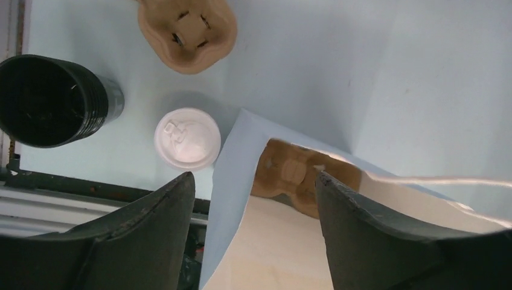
> Give me the range from the camera to the brown pulp cup tray at pixel (x=187, y=26). Measure in cm. Round it.
35 cm.
> Is the brown pulp cup tray at pixel (x=187, y=26) positioned to the left or right of the gripper in this frame?
Left.
> Is the white lid beyond where the jaws end up after a 11 cm advance along their pointing direction?
Yes.
> How far across, left or right, is the white lid from the jaws, in cm? Round it.
Left: 10 cm.
